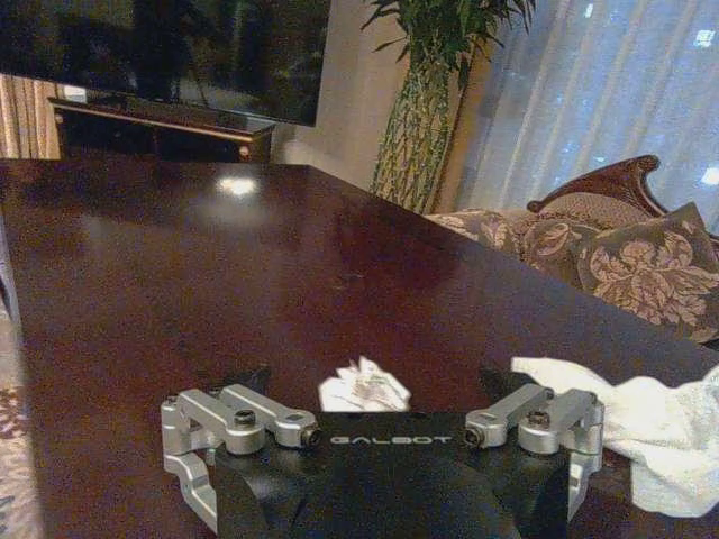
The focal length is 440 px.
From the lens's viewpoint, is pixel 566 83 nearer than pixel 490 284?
No

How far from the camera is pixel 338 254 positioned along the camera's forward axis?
1.410ft

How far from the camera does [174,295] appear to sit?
1.005 feet

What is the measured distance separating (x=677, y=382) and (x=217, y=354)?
31.5 cm

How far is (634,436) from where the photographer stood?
216mm

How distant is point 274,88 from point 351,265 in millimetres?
2128

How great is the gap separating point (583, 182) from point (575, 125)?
0.791 meters

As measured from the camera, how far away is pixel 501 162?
8.381 ft

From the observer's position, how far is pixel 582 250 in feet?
4.324

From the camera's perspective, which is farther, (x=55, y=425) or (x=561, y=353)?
(x=561, y=353)

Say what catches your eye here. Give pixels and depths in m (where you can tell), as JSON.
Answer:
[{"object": "small wad", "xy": [362, 386]}, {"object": "large wad", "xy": [640, 428], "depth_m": 0.216}]

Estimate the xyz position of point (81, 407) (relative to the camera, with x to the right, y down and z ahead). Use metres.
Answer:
(-0.126, 0.062, 0.201)

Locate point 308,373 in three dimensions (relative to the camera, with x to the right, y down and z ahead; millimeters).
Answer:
(-27, 58, 255)

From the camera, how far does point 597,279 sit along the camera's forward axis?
4.057 feet

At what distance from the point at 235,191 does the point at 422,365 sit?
382mm

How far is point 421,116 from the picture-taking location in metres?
2.060

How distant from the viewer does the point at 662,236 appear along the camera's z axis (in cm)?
119.3
